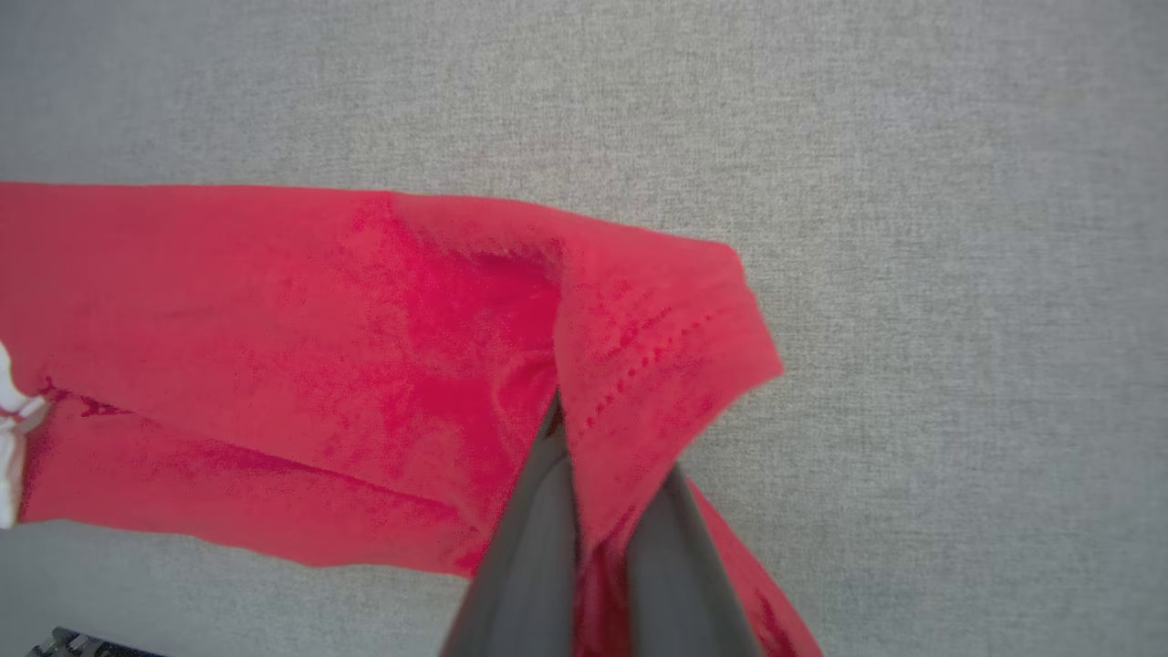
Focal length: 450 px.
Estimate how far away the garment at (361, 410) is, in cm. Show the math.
True span: about 13.8 cm
Endpoints: (328, 566), (408, 194)
Span in pixels = sqrt((408 - 328)^2 + (566 - 194)^2) = 381 px
Depth = focal length * true span / span in pixels = 450 * 13.8 / 381 = 16.3 cm
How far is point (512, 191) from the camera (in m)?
0.158
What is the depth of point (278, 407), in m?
0.163
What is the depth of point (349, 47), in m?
0.173
